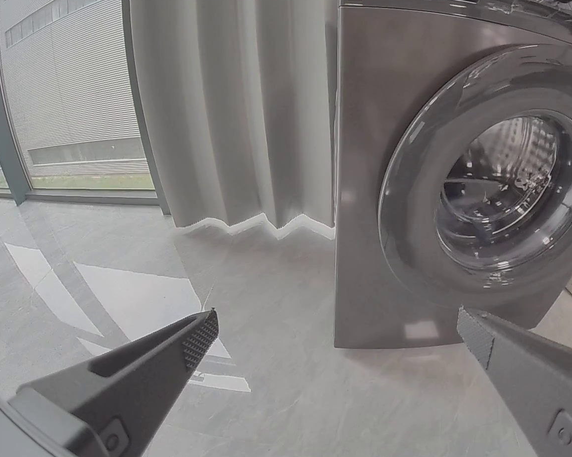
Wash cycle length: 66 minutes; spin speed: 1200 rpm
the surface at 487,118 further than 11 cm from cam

yes

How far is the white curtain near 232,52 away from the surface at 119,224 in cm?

97.3 cm

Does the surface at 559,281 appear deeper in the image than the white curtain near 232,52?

no

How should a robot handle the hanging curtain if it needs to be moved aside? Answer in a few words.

Grip the fabric and slide gently

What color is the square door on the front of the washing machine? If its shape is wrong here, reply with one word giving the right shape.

Round

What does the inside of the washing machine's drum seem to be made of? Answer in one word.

Metal

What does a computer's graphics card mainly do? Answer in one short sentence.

It processes and produces the images shown on the screen.

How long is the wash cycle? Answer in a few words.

66 minutes

